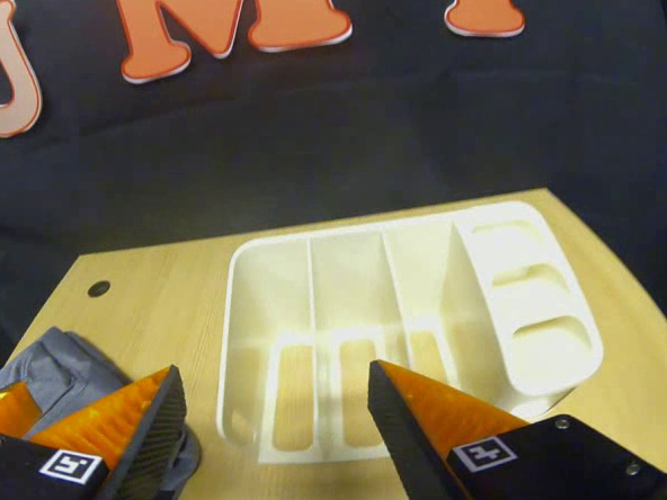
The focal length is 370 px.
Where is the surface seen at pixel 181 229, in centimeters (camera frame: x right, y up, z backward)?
(-29.1, 4.4, -65.2)

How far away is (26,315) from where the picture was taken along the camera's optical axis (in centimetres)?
66.3

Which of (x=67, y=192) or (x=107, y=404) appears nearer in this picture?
(x=107, y=404)

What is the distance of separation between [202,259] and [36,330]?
391mm

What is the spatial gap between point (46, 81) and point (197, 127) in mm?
283

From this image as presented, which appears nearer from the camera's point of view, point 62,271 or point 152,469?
point 152,469

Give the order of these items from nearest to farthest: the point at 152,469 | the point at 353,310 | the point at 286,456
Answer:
the point at 152,469 → the point at 286,456 → the point at 353,310

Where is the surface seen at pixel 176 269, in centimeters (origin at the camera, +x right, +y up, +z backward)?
(-29.7, -4.6, -64.3)

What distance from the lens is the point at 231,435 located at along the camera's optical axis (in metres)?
0.258

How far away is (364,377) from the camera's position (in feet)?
1.347

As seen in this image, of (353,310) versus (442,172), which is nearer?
(353,310)

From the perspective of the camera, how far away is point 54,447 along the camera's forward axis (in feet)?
0.202

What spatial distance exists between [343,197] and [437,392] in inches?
20.34

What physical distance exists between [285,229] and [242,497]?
1.649ft

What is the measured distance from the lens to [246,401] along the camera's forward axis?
314 mm

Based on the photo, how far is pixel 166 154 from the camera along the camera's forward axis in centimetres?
51.8

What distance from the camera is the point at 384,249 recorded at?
374mm

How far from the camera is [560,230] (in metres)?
0.581

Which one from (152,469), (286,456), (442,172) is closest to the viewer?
(152,469)

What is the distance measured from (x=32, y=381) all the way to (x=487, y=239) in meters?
0.640

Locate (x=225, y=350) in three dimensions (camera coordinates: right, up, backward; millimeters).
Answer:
(-85, -96, -278)

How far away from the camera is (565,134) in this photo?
52.6 cm

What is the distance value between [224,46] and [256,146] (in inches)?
7.22
